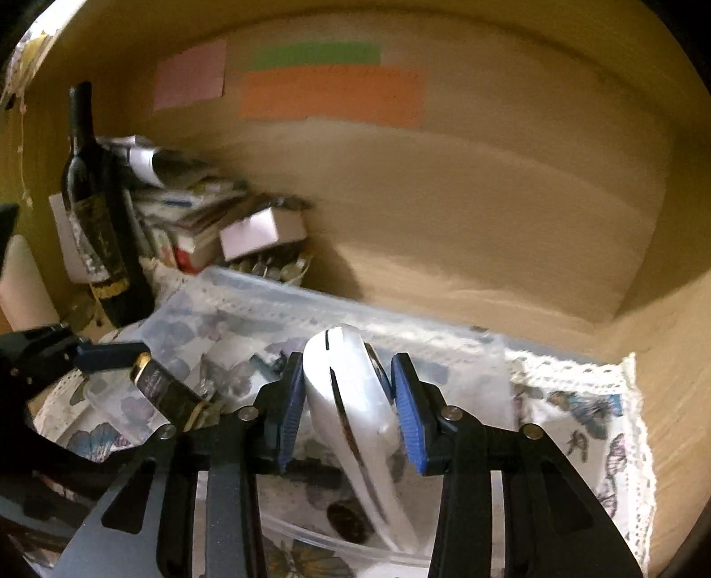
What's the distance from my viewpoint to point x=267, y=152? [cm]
Maybe 28.1 cm.
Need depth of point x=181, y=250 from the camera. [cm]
The camera is 25.2 cm from point x=181, y=250.
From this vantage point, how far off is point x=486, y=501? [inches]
Looks like 1.7 in.
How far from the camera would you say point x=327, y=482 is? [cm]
It's 15.4 cm away.
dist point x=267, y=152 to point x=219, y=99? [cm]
Roughly 10.5 cm.
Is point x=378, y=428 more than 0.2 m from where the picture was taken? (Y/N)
N
